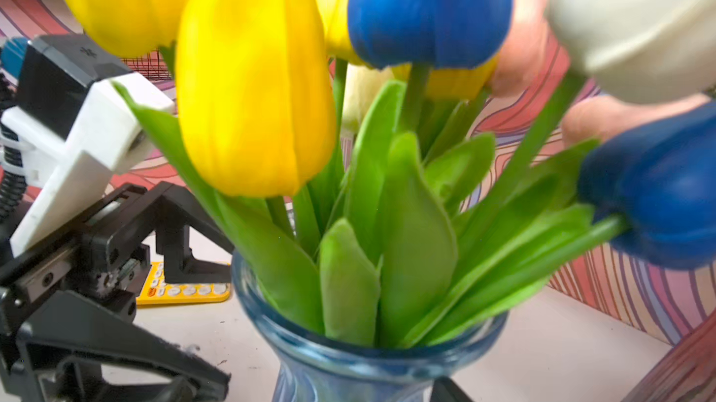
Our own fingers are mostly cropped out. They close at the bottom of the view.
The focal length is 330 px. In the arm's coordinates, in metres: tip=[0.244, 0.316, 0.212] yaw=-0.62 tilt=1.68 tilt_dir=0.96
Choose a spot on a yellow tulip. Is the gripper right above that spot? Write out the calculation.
Yellow tulip: pixel (254, 88)
Where the gripper would land: (311, 395)
Gap right in the picture ≈ -0.015 m
Gap up in the picture ≈ -0.010 m (measured parallel to the ground, though from here the point appears above the landing spot)
Picture right, in the arm's axes = (cos(yaw), sin(yaw)) = (cos(-0.62), sin(-0.62)) = (0.814, -0.581)
Picture up, in the arm's axes = (-sin(yaw), cos(yaw)) = (0.581, 0.814)
Move = gap right * picture right + gap up * picture up = -0.015 * (0.814, -0.581) + (-0.010) * (0.581, 0.814) = (-0.018, 0.001) m
New position = tip + move = (0.244, 0.316) + (-0.018, 0.001) = (0.226, 0.317) m
Length of the move = sqrt((-0.018)^2 + 0.001^2) = 0.018 m
Lined up (within 0.02 m)? 0.018 < 0.02, so yes
